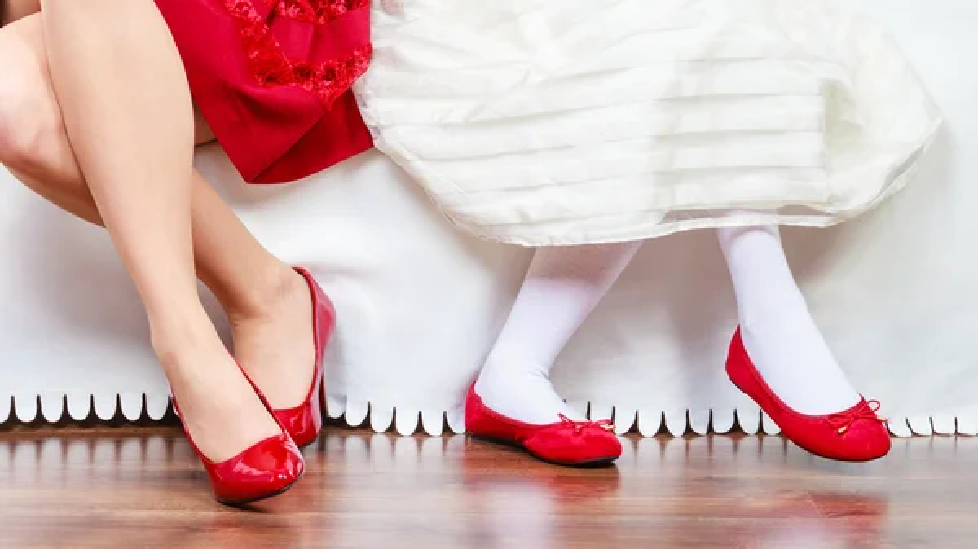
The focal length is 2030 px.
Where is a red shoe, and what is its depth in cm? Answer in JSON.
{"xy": [313, 403], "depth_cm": 238.2}
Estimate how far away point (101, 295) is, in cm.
251.6
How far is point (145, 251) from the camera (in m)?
2.102
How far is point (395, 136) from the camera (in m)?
2.393
